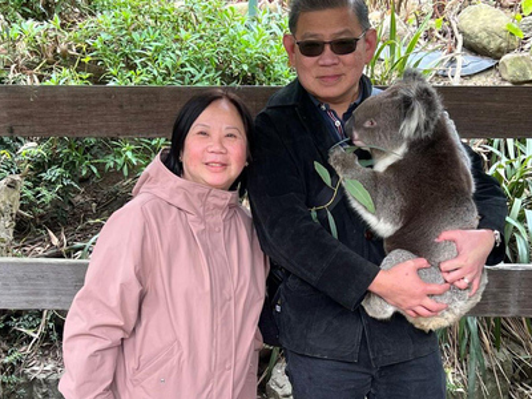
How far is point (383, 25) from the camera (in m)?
5.453
